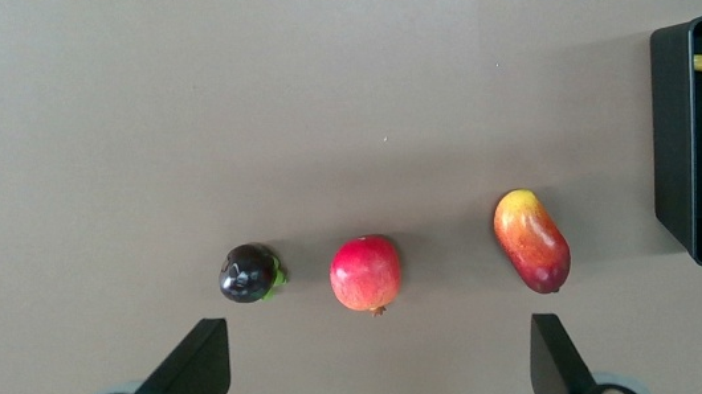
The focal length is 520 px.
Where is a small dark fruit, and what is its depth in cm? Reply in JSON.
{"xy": [249, 274], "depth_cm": 54.4}
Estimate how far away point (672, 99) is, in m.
0.513
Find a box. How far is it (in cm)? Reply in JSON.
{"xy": [672, 143], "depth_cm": 52.5}
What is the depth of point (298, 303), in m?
0.607
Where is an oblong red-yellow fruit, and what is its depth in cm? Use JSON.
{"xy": [530, 239], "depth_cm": 54.4}
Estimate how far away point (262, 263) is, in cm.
55.4
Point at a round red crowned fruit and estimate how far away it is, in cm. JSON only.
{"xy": [367, 274], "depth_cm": 53.4}
